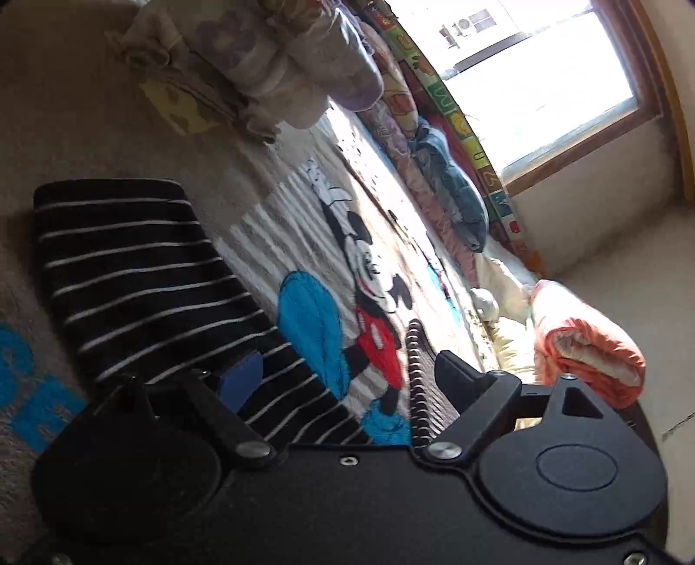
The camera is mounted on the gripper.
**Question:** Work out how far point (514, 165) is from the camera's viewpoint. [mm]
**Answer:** 1653 mm

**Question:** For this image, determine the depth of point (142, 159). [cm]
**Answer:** 16.2 cm

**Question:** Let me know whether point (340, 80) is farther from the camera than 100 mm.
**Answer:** yes

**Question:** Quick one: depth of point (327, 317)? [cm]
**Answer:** 26.9 cm

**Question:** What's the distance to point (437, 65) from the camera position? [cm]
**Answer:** 139.6 cm

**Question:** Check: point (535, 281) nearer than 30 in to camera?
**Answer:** no

